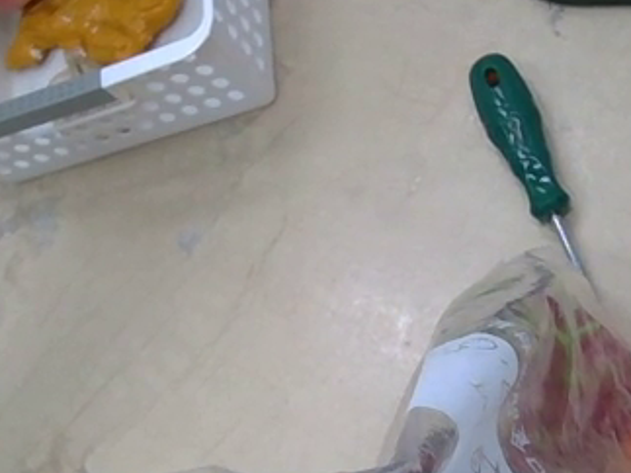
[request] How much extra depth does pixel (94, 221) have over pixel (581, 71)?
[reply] Pixel (94, 221) is farther by 110 millimetres.
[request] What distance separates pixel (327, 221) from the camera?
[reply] About 460 millimetres.
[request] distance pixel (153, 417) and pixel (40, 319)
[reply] roughly 107 millimetres
